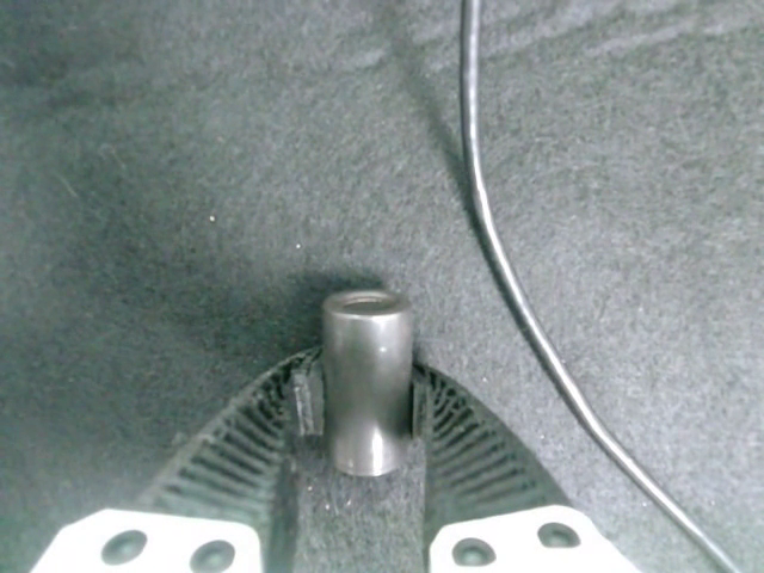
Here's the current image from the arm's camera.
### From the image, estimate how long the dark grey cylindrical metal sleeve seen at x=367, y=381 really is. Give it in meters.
approximately 0.039 metres

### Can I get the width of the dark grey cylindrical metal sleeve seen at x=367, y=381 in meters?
approximately 0.018 metres

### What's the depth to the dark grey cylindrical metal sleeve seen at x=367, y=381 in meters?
approximately 0.109 metres

